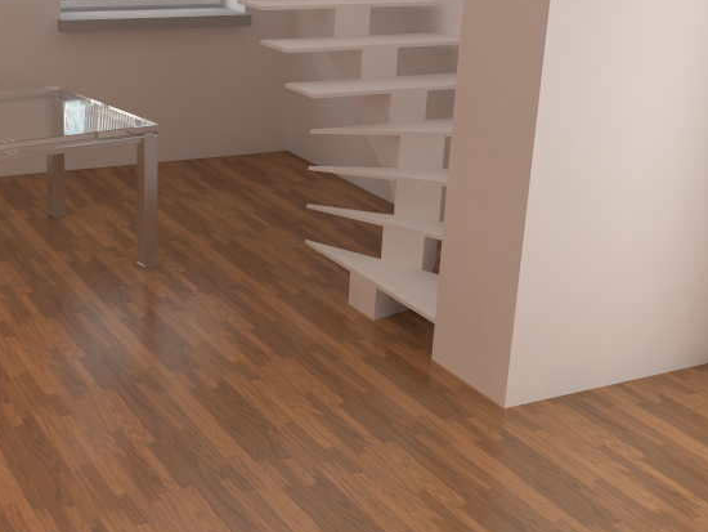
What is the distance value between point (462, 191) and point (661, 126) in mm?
795

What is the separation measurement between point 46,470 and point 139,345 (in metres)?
1.09

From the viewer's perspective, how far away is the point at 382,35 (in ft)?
20.8

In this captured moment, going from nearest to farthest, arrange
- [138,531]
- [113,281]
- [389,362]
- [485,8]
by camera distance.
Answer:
[138,531]
[485,8]
[389,362]
[113,281]

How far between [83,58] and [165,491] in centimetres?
419

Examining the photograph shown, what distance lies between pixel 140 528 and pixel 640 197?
2.33m

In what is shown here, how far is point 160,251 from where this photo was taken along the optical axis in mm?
6048

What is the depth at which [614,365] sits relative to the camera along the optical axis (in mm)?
4823

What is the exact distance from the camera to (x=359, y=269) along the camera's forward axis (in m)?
5.43

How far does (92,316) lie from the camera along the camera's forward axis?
5162mm

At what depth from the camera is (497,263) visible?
4.49 meters

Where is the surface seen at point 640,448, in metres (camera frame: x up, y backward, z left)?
(-0.67, -4.34, -1.05)

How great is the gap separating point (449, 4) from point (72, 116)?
2206 mm

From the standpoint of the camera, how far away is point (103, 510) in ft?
12.0

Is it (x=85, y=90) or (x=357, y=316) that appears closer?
(x=357, y=316)

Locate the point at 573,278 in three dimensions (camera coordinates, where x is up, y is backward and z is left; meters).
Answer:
(-0.05, -4.54, -0.85)

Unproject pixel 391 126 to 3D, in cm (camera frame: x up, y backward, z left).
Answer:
(70, -577, -19)

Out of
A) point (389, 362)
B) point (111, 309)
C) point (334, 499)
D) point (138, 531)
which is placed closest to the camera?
point (138, 531)

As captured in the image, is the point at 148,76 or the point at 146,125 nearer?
the point at 146,125

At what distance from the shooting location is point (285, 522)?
12.1 ft

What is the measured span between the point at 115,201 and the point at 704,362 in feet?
11.6

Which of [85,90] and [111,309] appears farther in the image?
[85,90]

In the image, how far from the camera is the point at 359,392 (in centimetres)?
462
